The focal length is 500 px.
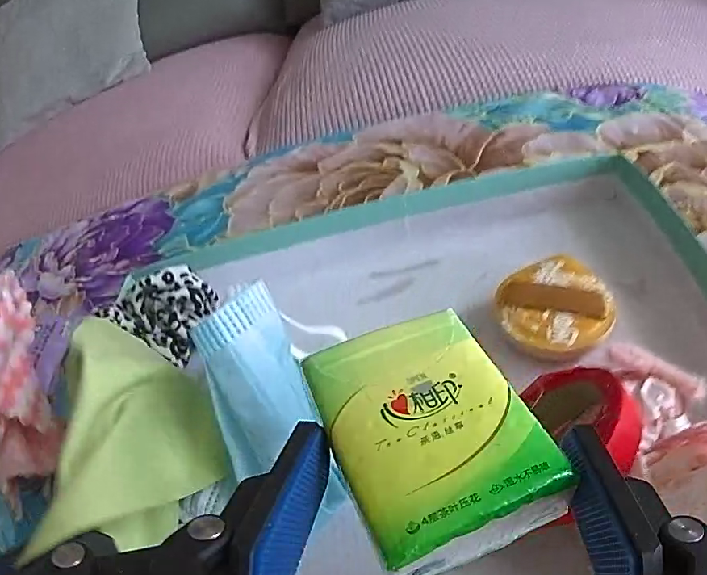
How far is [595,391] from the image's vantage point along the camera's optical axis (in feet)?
0.47

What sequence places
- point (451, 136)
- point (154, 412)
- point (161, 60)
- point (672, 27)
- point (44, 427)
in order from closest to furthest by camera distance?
point (154, 412) < point (44, 427) < point (451, 136) < point (672, 27) < point (161, 60)

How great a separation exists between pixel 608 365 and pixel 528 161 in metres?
0.17

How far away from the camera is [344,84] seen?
47.9 centimetres

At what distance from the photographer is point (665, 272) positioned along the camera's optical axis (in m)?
0.20

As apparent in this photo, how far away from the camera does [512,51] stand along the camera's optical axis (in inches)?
17.43

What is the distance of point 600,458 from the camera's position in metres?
0.09

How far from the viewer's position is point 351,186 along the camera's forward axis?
0.33 metres

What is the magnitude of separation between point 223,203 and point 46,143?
505 mm

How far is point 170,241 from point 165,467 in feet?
0.74

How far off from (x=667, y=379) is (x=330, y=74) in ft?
1.52

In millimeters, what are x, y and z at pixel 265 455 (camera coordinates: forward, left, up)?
(160, 31, -56)

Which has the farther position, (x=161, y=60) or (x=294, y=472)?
(x=161, y=60)

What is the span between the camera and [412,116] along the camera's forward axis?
1.263 feet

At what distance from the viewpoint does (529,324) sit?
0.626ft

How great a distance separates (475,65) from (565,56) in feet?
0.29

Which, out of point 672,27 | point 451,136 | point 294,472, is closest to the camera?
point 294,472

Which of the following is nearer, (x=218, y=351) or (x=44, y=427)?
(x=218, y=351)

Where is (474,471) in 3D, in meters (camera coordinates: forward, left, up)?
(0.097, -0.025, -0.039)

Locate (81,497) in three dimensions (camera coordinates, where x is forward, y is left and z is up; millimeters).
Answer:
(123, 84, -60)

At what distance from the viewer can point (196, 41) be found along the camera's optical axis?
0.84 meters

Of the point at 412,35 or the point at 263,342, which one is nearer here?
the point at 263,342

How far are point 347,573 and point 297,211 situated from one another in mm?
226
